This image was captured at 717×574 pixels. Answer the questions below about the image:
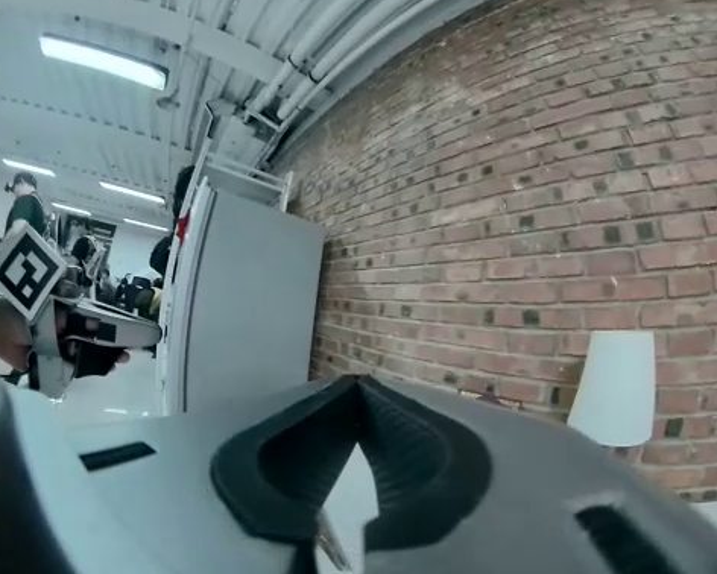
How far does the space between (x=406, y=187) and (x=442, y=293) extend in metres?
0.415

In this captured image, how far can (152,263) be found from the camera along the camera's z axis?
0.951 m

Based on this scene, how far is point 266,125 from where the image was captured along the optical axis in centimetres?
168.7

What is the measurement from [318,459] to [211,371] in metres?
0.810

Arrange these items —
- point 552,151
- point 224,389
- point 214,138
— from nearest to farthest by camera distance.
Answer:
point 552,151
point 224,389
point 214,138

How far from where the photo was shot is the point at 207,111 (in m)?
1.493

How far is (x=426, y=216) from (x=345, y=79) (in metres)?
1.338

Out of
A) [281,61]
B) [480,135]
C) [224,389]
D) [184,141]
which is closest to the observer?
[480,135]

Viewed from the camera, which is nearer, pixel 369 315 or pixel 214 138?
pixel 369 315

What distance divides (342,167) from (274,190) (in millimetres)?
575

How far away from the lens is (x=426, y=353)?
65.6 cm

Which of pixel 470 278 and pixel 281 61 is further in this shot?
pixel 281 61

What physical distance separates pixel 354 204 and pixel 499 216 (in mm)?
630

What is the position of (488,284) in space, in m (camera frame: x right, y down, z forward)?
(0.333, -0.001, 0.546)

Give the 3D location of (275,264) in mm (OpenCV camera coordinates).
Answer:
(-321, -83, 857)

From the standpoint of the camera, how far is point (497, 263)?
533mm

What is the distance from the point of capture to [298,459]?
70mm

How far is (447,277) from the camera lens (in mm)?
636

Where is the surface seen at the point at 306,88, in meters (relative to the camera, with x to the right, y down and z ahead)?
(-0.340, -1.269, 1.151)

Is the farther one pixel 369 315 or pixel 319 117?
pixel 319 117

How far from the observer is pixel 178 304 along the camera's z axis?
624 mm

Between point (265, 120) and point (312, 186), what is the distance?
85.1 centimetres

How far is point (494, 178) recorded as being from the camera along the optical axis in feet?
1.789
